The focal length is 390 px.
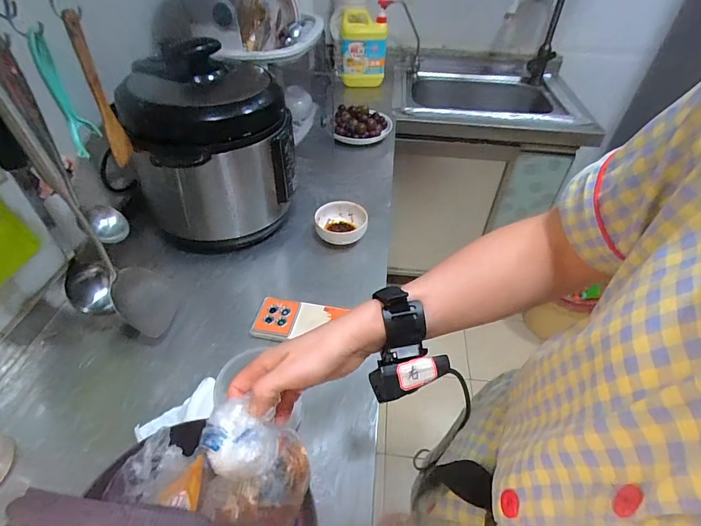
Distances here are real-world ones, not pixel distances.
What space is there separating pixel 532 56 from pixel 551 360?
157.3 centimetres

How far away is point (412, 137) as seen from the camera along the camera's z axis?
1148 mm

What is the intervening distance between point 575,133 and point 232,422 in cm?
121.3

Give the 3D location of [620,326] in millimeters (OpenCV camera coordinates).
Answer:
(138, 32, 198)

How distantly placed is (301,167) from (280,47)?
10.18 inches

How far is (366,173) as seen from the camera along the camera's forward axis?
1.133 meters

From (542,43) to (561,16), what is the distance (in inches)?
3.65

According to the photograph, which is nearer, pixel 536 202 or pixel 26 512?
pixel 26 512

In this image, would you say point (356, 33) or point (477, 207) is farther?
point (477, 207)

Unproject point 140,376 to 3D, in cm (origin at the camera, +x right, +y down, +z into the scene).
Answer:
(-29.8, 16.1, 55.1)

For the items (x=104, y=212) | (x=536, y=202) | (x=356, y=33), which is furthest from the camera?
(x=536, y=202)

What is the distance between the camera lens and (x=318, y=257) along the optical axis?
0.744 meters

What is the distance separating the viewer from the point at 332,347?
322mm

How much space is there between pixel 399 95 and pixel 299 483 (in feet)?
4.582

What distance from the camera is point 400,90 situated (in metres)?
1.420

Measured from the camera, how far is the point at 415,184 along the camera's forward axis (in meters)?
1.248

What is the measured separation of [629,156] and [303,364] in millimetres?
279

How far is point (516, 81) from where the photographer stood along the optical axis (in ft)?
4.715

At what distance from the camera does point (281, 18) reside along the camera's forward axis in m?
0.791

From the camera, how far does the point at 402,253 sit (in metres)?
1.503

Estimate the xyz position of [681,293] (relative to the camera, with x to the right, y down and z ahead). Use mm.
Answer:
(150, 14, 176)

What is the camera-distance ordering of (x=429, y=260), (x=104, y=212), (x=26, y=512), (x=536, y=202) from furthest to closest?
(x=429, y=260) → (x=536, y=202) → (x=104, y=212) → (x=26, y=512)

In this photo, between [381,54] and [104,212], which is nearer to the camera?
[104,212]
